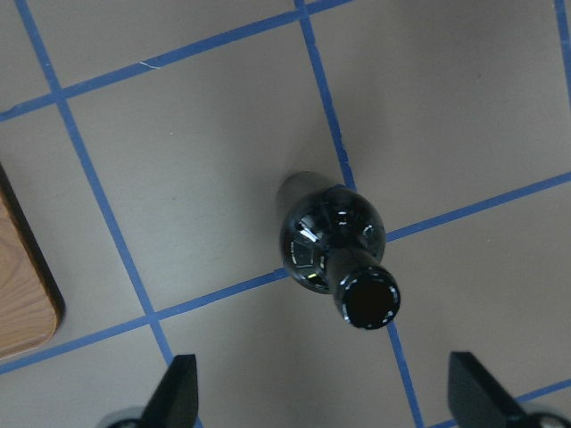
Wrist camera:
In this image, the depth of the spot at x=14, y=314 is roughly 43 centimetres.
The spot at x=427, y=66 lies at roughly 40 centimetres from the camera.
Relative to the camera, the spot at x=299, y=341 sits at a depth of 46 centimetres.
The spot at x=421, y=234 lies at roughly 44 centimetres from the camera.
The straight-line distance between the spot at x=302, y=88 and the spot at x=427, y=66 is 13 centimetres.
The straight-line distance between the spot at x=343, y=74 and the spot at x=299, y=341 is 29 centimetres.
